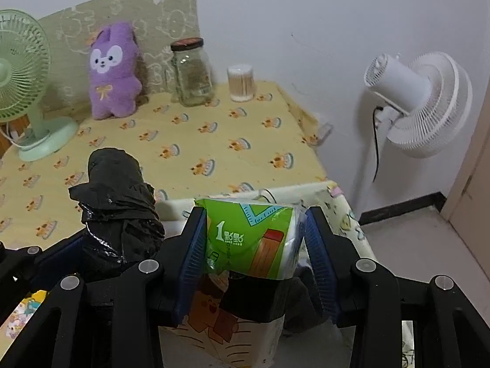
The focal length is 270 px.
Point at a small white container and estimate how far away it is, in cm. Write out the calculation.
Location: (242, 87)
Edge pixels: (239, 64), (243, 101)
Apparent size = √((243 - 239)² + (101 - 64)²) = 37 px
Physical size ≈ 8.1 cm
Depth = focal length · physical size / apparent size = 270 · 8.1 / 37 = 59.1 cm
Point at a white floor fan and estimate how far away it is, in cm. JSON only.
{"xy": [427, 95], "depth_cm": 54.3}
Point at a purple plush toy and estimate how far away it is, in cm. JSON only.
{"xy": [116, 87], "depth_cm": 52.5}
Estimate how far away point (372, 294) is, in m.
0.06
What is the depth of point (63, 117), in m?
0.54
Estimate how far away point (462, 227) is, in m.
0.96
